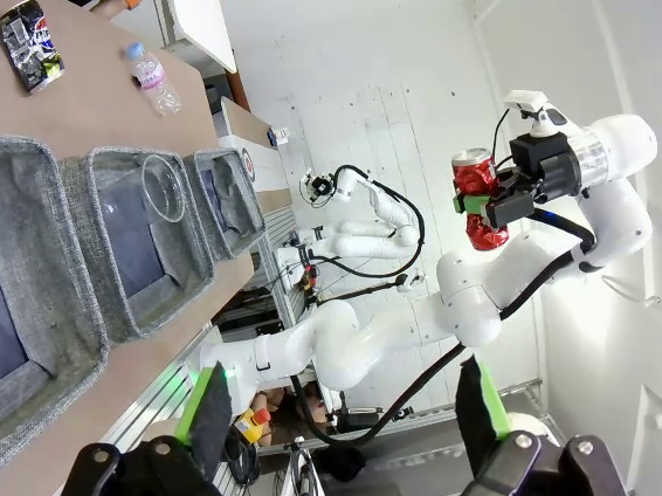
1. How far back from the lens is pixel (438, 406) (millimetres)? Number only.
3694
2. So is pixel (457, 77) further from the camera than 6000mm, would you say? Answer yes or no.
No.
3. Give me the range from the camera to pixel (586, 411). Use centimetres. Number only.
284.8
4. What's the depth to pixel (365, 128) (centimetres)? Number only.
346.5
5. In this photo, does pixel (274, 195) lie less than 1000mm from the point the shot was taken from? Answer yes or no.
No.
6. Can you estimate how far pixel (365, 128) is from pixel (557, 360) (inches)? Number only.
103.5
